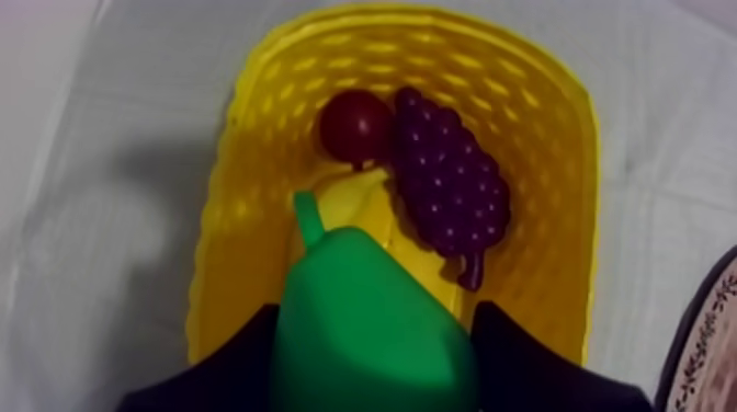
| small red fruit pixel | 356,125 |
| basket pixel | 569,142 |
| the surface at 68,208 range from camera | 29.3 cm |
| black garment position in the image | Not in frame |
